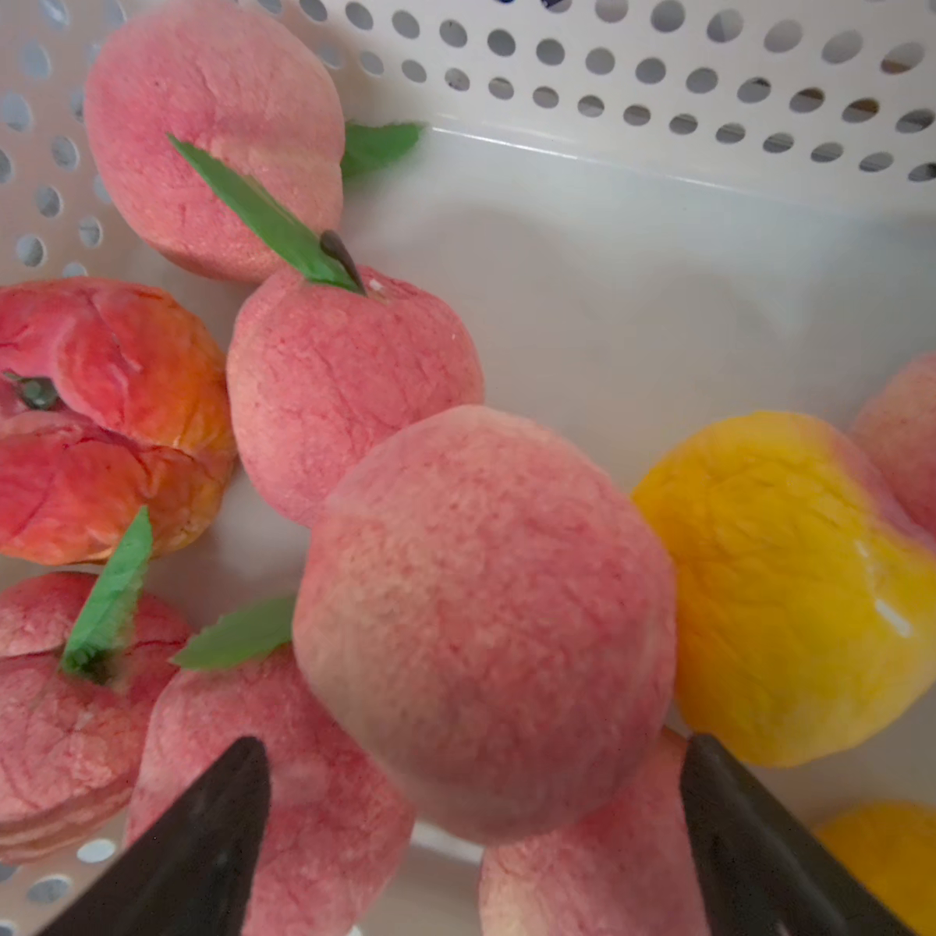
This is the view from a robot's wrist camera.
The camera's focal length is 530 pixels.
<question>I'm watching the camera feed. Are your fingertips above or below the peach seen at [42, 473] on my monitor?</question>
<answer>Below.</answer>
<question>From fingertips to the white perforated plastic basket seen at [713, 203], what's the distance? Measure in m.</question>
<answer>0.174m.</answer>
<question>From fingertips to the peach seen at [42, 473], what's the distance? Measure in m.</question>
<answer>0.111m.</answer>
